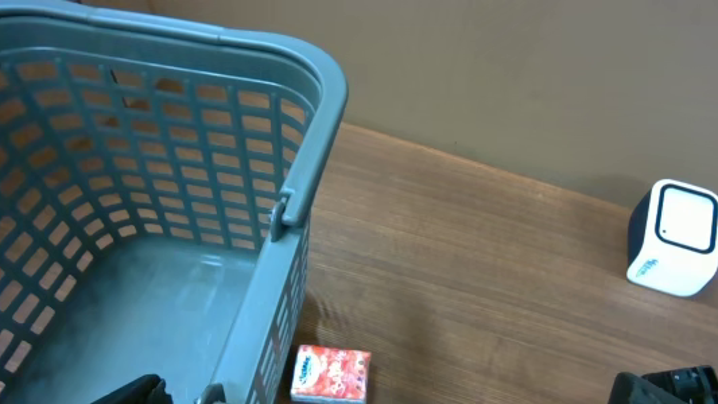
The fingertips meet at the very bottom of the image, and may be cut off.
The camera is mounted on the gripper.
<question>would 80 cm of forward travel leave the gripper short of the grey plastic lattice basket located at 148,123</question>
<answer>No</answer>
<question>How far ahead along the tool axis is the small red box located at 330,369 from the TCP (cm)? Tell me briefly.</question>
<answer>26.0 cm.</answer>
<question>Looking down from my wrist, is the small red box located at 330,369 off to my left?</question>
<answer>Yes</answer>
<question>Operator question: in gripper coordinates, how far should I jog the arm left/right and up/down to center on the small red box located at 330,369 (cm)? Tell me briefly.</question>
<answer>Shift 5.8 cm left and 22.8 cm down.</answer>
